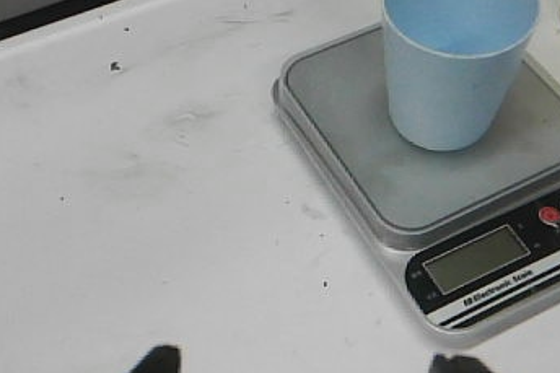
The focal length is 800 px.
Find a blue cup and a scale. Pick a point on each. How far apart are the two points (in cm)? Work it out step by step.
Blue cup: at (461, 10), depth ≈ 42.4 cm
Scale: at (490, 230), depth ≈ 42.5 cm
Offset across the image ≈ 11.7 cm
Depth offset = 42.5 - 42.4 = 0.1 cm
Straight-line distance = √(offset across the image² + depth offset²) = √(11.7² + 0.1²) = 11.7 cm
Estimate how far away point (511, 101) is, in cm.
46.0
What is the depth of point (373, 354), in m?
0.409
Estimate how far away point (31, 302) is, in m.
0.428
